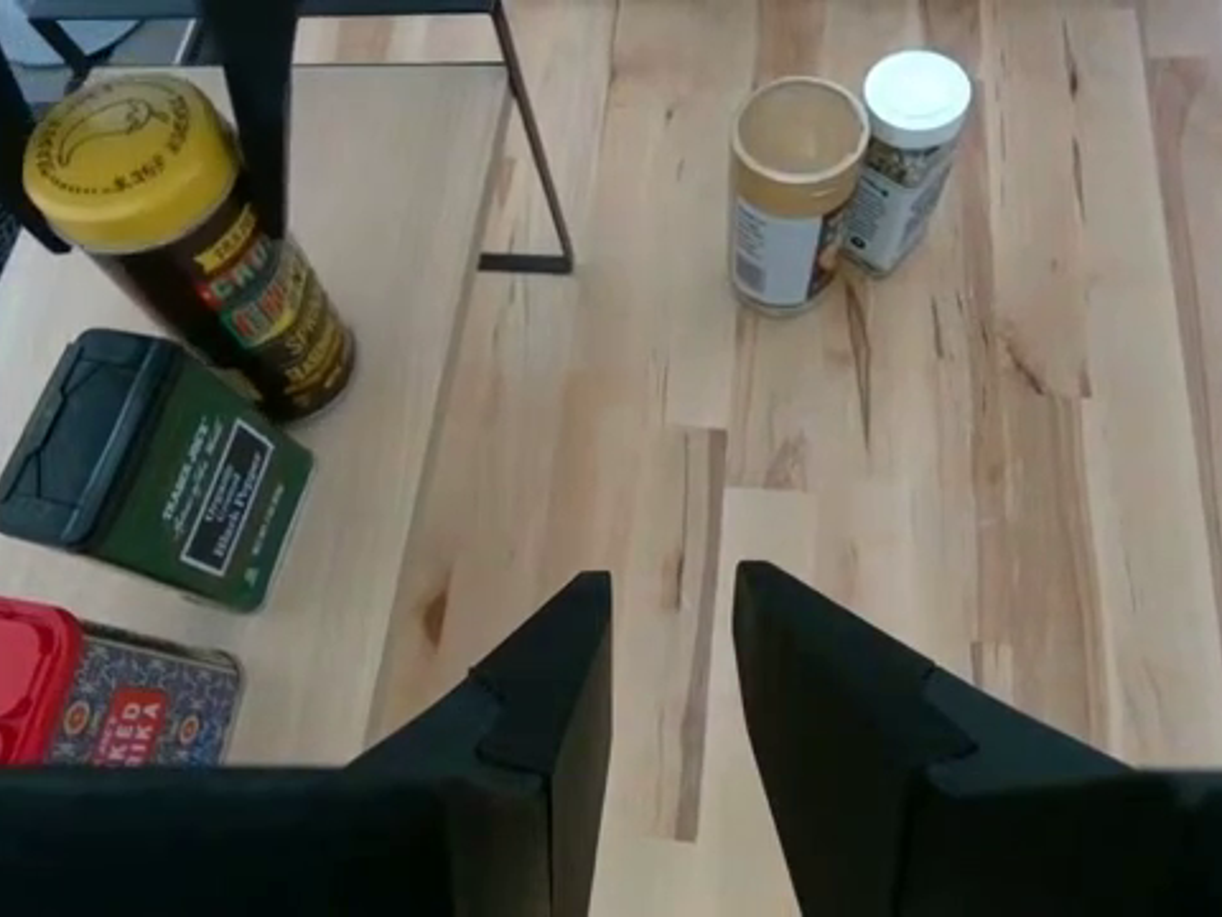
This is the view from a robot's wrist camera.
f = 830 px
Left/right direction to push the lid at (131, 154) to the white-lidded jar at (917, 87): right.
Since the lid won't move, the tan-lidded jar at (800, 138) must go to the left in the image to meet it.
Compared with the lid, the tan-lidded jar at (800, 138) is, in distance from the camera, farther.
